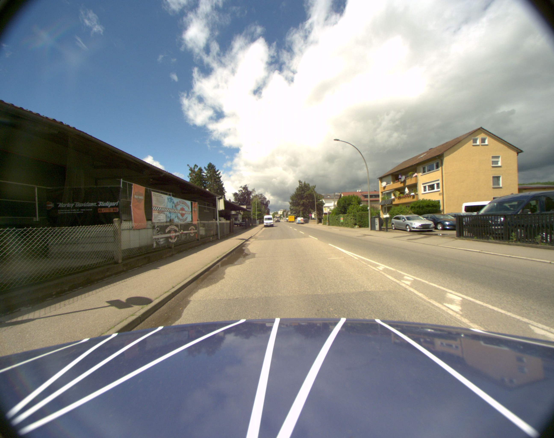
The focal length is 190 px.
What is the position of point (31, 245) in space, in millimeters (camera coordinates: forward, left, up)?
(7742, 9824, -976)

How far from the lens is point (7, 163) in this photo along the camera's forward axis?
23.8 ft

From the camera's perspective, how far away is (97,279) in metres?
4.78

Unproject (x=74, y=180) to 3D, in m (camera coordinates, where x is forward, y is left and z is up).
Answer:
(9.43, 9.89, 1.98)

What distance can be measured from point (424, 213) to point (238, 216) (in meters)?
33.9

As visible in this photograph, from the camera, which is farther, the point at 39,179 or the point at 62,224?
the point at 39,179

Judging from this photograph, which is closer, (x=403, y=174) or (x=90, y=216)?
(x=90, y=216)

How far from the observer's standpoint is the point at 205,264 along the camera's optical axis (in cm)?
724

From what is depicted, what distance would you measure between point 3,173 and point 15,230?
2.14m

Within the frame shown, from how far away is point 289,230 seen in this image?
27.9 metres

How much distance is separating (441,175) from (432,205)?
4.47 metres

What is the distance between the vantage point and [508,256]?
7.42 m

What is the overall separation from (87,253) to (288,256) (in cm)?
741

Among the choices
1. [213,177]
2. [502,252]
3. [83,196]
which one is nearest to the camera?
[83,196]

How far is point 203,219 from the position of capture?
2610 cm

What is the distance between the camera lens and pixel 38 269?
5.96 m

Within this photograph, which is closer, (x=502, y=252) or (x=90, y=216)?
(x=90, y=216)

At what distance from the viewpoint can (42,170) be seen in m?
8.40

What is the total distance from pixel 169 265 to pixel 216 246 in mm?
5035

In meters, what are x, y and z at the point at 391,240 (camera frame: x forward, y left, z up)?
(13.33, -7.74, -1.36)

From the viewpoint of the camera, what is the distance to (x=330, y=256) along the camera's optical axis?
8329 mm

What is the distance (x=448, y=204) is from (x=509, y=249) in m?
20.7

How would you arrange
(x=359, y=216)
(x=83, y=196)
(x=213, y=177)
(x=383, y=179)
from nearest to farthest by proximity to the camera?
(x=83, y=196) < (x=359, y=216) < (x=383, y=179) < (x=213, y=177)
